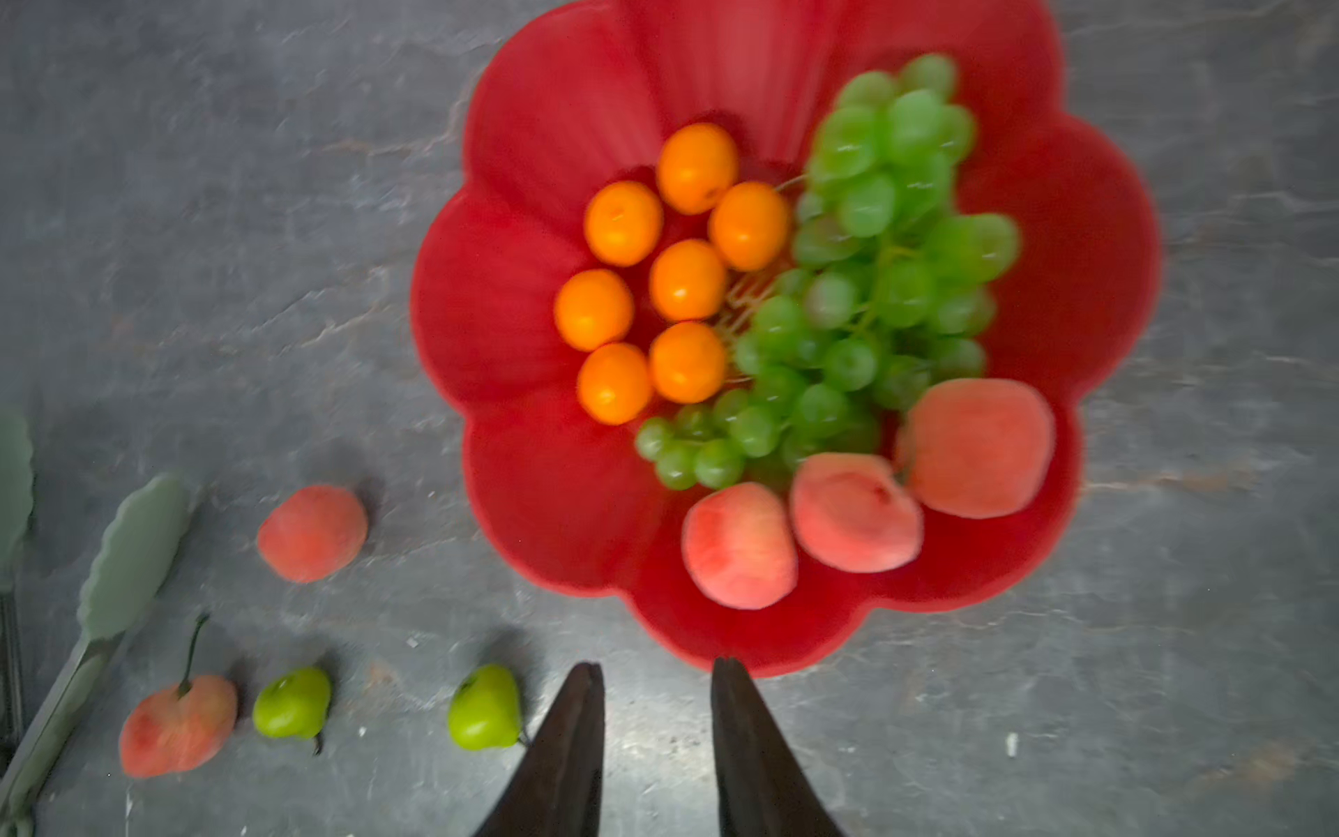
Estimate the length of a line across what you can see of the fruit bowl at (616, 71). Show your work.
Physical size ≈ 24.7 cm
Edge pixels: (415, 337), (1136, 337)
Apparent size = 1136 − 415 = 721 px
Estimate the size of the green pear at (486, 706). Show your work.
Physical size ≈ 3.1 cm
Edge pixels: (448, 710), (520, 703)
Apparent size = √((520 − 448)² + (710 − 703)²) = 72 px
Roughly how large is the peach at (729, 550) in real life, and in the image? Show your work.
Physical size ≈ 3.8 cm
Edge pixels: (685, 562), (791, 535)
Apparent size = √((791 − 685)² + (562 − 535)²) = 109 px
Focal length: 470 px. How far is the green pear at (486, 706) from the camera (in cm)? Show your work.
Distance = focal length × physical size ÷ apparent size = 470 × 3.1 ÷ 72 = 20.2 cm
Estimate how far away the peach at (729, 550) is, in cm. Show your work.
Distance = focal length × physical size ÷ apparent size = 470 × 3.8 ÷ 109 = 16.4 cm
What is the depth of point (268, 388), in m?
0.27
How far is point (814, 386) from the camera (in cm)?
17.1
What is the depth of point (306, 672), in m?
0.24
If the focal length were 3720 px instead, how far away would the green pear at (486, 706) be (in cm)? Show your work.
Distance = focal length × physical size ÷ apparent size = 3720 × 3.1 ÷ 72 = 160.2 cm
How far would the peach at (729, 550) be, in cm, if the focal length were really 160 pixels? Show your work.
Distance = focal length × physical size ÷ apparent size = 160 × 3.8 ÷ 109 = 5.6 cm
